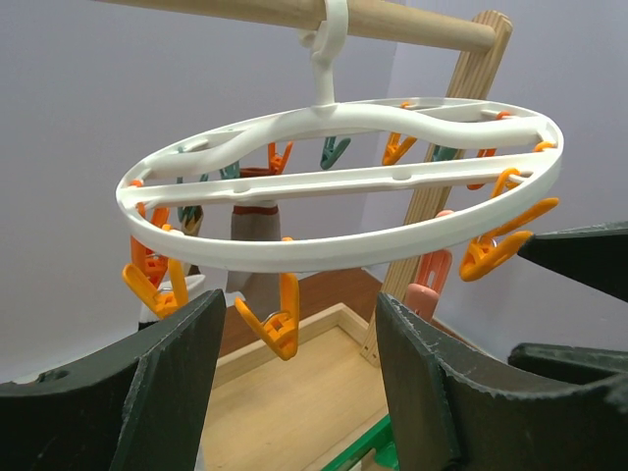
I'd like to know which is nearer the camera: the point at 323,393 or the point at 20,160. Answer: The nearer one is the point at 20,160.
Is the separation between the point at 220,449 and the camera under 50 inches? Answer: yes
how far away is the point at 559,144 from the point at 323,393
Use inches. Answer: They're about 21.1 inches apart.
Is distance camera to the point at 164,86 smaller than 30 inches? Answer: yes
